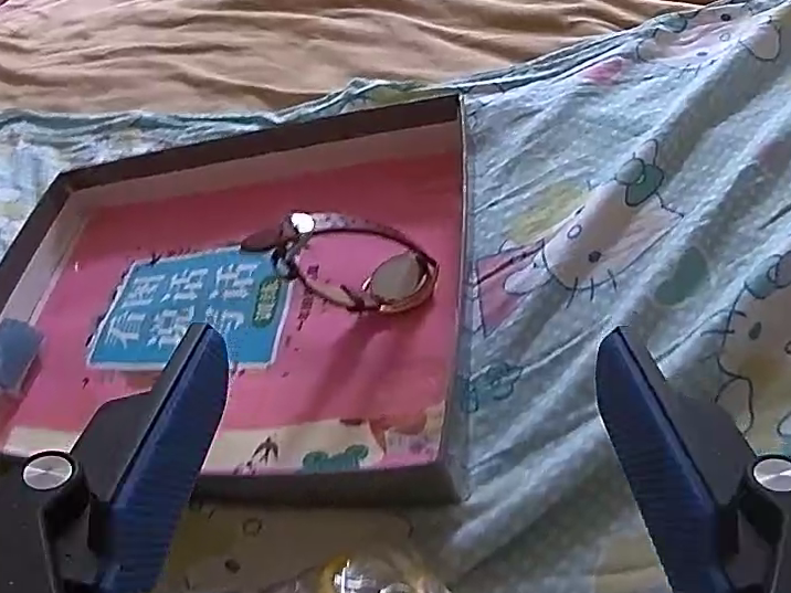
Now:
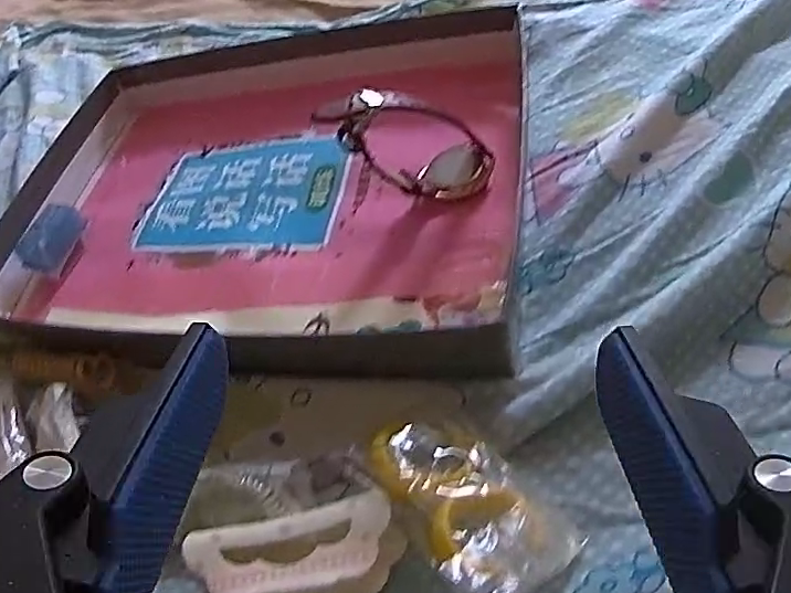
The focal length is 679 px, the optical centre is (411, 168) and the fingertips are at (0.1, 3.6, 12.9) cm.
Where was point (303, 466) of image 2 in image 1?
out of view
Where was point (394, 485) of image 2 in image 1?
out of view
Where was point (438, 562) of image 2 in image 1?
out of view
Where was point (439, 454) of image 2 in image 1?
out of view
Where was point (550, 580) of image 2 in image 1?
out of view
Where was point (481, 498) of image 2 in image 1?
out of view
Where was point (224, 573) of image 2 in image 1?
out of view
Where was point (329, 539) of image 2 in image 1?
out of view
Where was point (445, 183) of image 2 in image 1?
[389, 296]
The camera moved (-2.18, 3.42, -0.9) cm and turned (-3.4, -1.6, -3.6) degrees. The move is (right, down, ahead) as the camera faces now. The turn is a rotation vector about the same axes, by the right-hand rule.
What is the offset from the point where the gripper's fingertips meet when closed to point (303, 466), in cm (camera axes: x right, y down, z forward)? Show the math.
Match in image 1: out of view, so can't triangulate
Depth by eye: about 22.9 cm
Right of the camera: about -4.0 cm
Down from the camera: about 10.9 cm
From the fingertips = (right, down, depth) - fingertips = (-4.0, 10.9, 22.9) - (0.1, 3.6, 12.9) = (-4.1, 7.3, 10.0) cm
Between the fingers? no
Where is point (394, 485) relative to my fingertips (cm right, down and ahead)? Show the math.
Match in image 1: out of view, so can't triangulate
Depth by eye: about 20.8 cm
Right of the camera: about -0.6 cm
Down from the camera: about 10.5 cm
From the fingertips = (right, down, depth) - fingertips = (-0.6, 10.5, 20.8) - (0.1, 3.6, 12.9) = (-0.7, 6.9, 7.9) cm
Between the fingers? no
